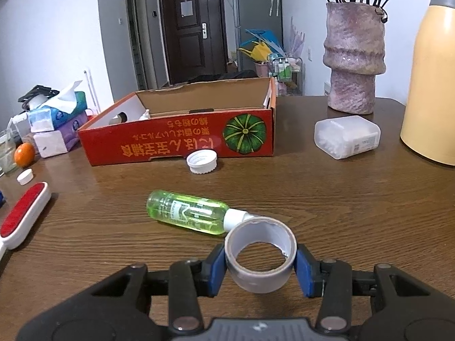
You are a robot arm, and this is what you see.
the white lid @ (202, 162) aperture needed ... 0.043 m
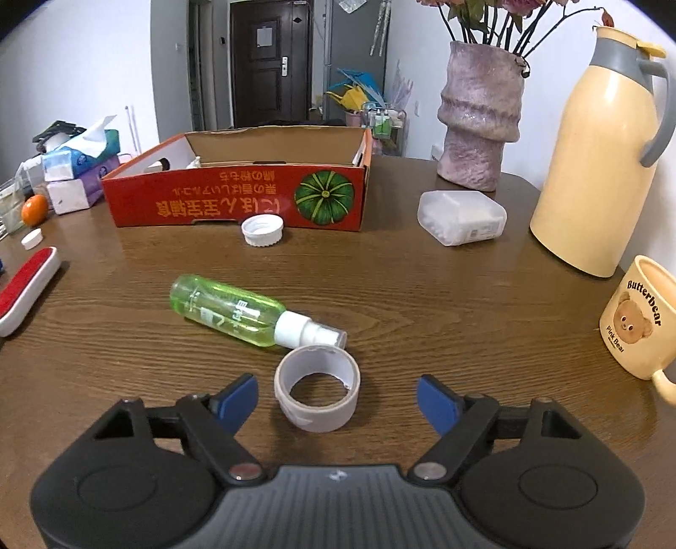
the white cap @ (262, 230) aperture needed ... 0.041 m
